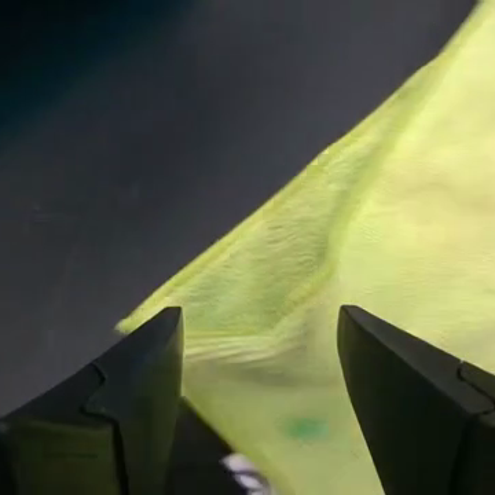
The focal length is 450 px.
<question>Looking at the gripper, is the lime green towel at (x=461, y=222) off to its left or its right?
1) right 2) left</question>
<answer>1)</answer>
